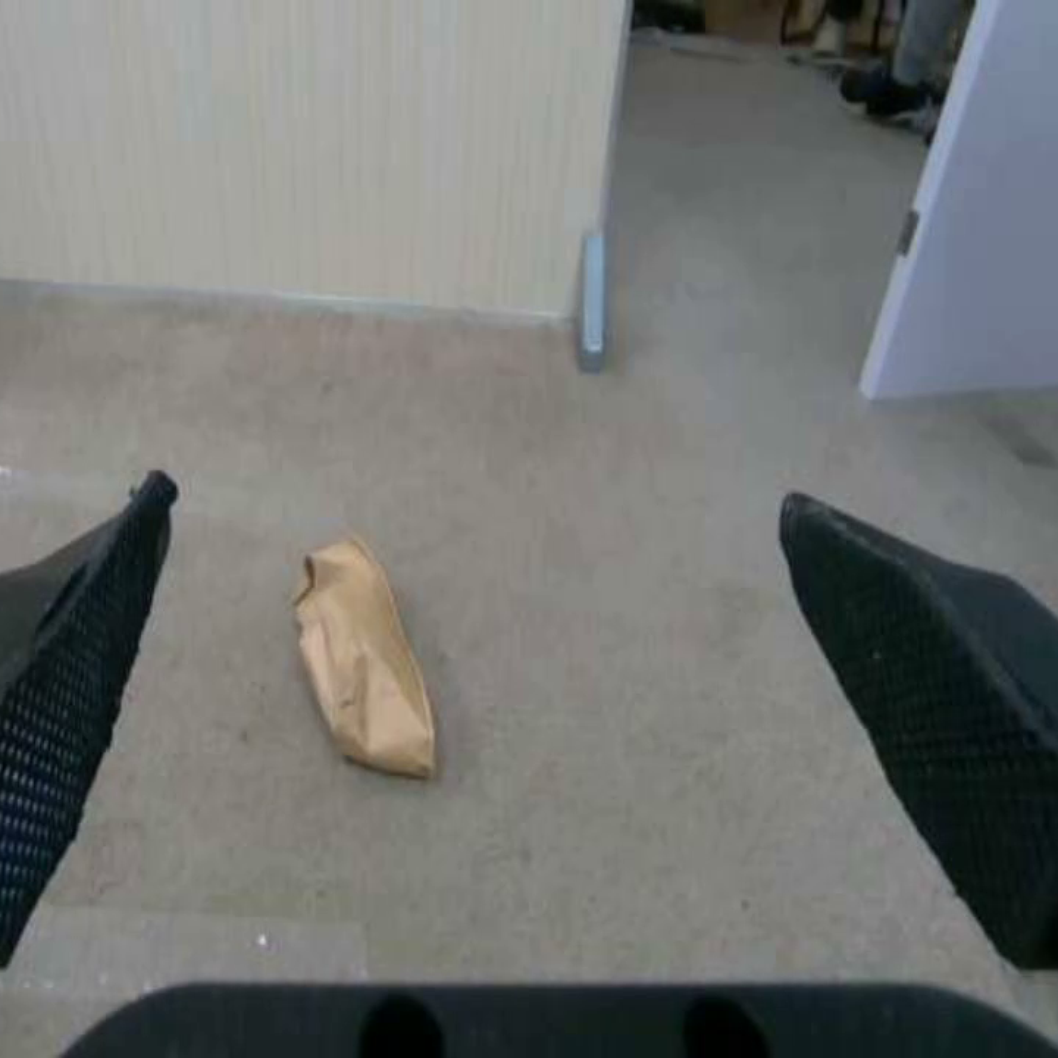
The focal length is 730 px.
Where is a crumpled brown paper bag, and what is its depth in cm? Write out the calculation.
Location: (365, 673)
Endpoints: (311, 685), (413, 648)
Size in the image = √((413 - 311)² + (685 - 648)²) = 109 px
True size ≈ 8.4 cm
Depth = focal length · true size / size in the image = 730 · 8.4 / 109 = 56.3 cm
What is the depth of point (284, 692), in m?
0.613
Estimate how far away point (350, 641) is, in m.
0.573
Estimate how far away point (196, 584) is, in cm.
70.2
